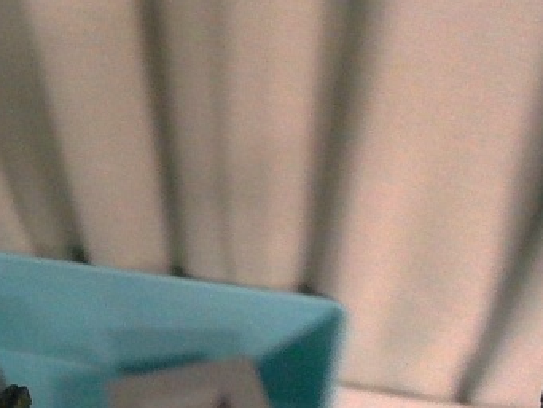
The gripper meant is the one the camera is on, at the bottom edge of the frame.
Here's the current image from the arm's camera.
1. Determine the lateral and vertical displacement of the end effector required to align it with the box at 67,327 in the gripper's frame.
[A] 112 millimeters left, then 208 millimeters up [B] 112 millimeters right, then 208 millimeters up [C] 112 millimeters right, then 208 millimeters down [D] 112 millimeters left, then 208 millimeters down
[D]
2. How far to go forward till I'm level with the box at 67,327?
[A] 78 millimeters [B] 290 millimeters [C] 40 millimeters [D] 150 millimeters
[B]
